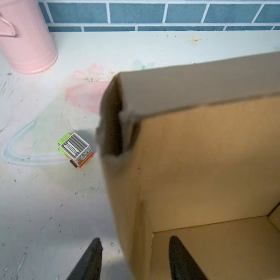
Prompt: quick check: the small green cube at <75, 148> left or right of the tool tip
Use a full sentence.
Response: Aligning the TCP with the small green cube at <75, 148> requires a shift to the left.

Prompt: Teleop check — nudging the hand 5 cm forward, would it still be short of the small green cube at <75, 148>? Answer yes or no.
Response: Yes

